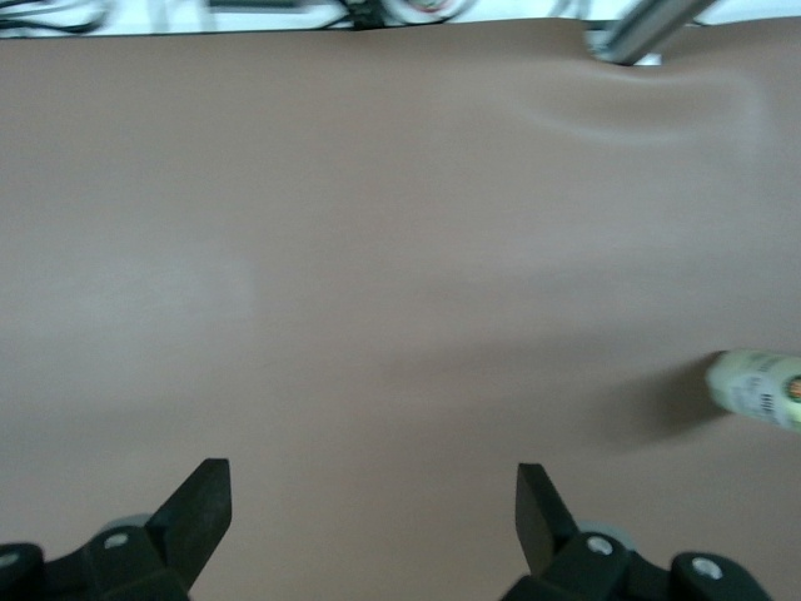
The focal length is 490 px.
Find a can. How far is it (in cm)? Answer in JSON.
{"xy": [757, 392], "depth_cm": 48.1}
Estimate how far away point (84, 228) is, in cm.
47.8
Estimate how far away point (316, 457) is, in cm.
51.1
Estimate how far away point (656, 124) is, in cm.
53.9
